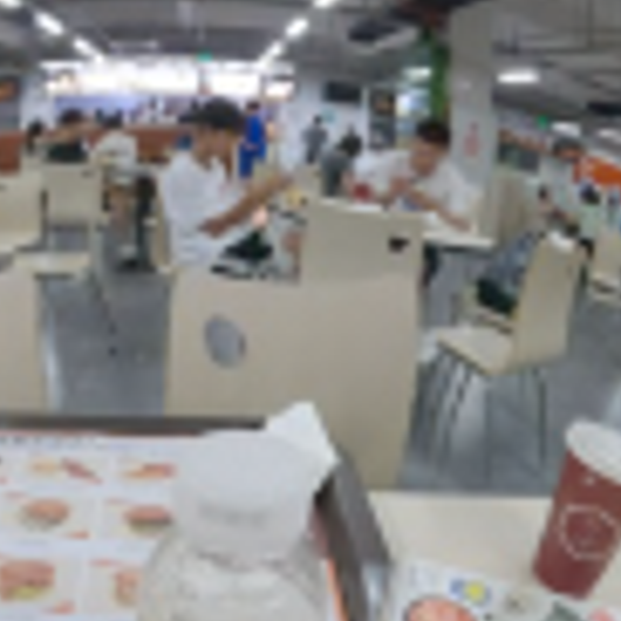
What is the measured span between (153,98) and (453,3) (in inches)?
157.72

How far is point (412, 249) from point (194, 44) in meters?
6.913

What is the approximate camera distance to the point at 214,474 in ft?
0.530

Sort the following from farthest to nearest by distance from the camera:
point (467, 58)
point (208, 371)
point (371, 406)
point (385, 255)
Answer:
point (467, 58), point (385, 255), point (371, 406), point (208, 371)

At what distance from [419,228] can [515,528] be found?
4.305ft

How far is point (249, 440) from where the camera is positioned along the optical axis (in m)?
0.183

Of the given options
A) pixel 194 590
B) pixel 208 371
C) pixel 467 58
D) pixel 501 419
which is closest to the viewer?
pixel 194 590

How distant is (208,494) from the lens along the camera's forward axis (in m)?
0.154

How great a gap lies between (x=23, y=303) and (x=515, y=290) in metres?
2.351

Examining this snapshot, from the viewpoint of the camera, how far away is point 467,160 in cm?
698.3

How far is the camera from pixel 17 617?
312mm

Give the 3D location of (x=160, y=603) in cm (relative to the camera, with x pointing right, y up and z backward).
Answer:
(-4.5, -8.9, -16.3)

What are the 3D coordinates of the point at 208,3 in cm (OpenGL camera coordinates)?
(-114.5, 430.2, -723.5)

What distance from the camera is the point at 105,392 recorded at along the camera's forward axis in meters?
2.521

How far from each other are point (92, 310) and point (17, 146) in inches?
153.04

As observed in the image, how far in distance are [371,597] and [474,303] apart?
2.424 metres

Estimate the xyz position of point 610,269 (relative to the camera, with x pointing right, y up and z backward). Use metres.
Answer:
(2.633, 0.531, -4.784)

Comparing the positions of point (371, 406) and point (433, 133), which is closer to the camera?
point (371, 406)

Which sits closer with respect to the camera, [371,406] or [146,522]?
[146,522]

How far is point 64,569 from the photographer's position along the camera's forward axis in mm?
363

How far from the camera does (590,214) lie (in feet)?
19.503

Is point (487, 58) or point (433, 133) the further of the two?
point (487, 58)

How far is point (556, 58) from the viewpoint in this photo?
7.010m
